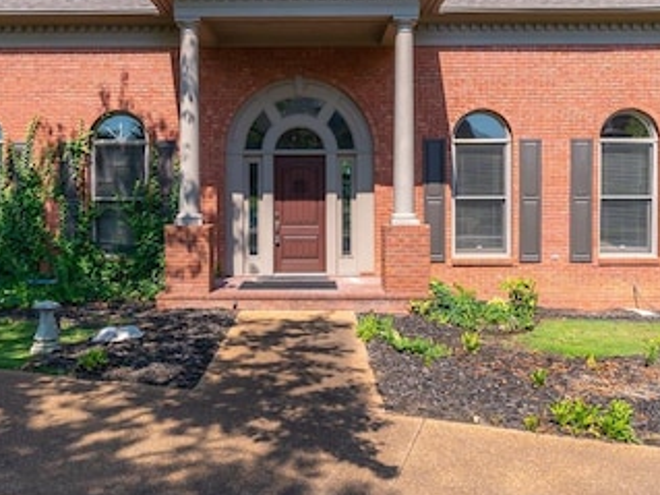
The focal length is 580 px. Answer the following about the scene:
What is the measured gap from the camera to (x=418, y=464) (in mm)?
4312

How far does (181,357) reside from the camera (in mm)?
6829

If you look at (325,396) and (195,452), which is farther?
(325,396)

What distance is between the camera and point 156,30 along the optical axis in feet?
35.7

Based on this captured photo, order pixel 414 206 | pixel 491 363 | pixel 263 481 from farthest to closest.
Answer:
pixel 414 206 → pixel 491 363 → pixel 263 481

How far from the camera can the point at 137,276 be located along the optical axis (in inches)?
437

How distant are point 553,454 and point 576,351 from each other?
3430 millimetres

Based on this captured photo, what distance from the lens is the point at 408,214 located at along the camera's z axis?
981 cm

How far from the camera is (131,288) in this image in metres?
10.8

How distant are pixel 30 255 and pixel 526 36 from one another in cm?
1041

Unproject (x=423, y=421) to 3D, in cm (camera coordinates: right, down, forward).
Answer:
(80, 149, 516)

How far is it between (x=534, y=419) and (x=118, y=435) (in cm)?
344

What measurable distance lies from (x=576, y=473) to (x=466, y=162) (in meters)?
7.77

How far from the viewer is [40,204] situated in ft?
36.4

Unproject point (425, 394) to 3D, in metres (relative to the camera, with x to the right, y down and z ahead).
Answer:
(0.93, 1.42, 5.81)

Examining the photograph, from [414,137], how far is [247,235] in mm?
3776

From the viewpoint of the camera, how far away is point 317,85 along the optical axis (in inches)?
440

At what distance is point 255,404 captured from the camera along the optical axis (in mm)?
5412

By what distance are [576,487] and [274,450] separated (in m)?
2.13

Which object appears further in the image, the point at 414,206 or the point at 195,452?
the point at 414,206

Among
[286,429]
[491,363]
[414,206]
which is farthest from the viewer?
[414,206]

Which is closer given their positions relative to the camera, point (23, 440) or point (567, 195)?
point (23, 440)

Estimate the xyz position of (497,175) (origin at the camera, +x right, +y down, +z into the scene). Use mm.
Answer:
(3257, -1439, 11289)
